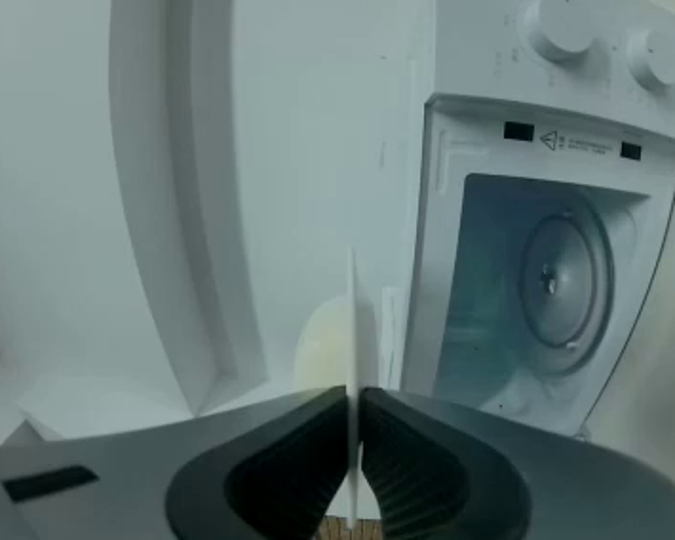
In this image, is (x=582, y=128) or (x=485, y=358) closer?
(x=582, y=128)

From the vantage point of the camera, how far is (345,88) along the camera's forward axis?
46.3cm

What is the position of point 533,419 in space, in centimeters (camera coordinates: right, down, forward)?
(25.1, 20.1, 30.7)

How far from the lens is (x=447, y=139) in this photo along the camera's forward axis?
6.81 inches

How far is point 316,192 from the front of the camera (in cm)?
55.1

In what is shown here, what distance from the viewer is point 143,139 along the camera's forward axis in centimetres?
46.9

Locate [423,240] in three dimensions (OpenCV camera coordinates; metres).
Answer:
(0.063, -0.022, 0.205)

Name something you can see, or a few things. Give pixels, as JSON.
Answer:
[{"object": "plate", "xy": [354, 324]}]

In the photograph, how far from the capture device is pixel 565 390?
272 millimetres

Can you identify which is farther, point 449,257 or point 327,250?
point 327,250

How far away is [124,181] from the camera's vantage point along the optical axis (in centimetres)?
44.1

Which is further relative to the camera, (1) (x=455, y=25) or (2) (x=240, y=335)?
(2) (x=240, y=335)

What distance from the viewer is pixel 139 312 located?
544 millimetres

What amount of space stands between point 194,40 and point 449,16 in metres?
0.586

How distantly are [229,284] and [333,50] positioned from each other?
0.547m

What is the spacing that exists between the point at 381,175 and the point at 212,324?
0.567 m

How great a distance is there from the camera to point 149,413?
2.162 feet

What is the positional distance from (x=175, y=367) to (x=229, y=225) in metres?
0.349
